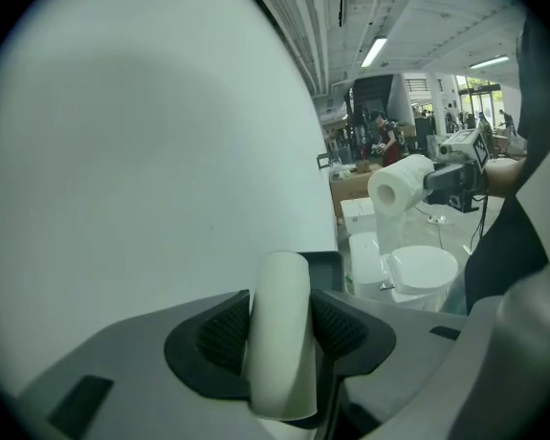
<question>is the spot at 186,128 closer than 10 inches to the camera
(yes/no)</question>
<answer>yes</answer>
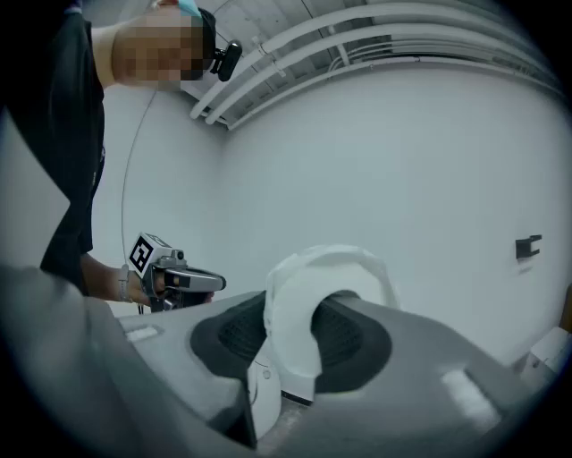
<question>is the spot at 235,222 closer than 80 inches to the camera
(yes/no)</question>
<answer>yes</answer>
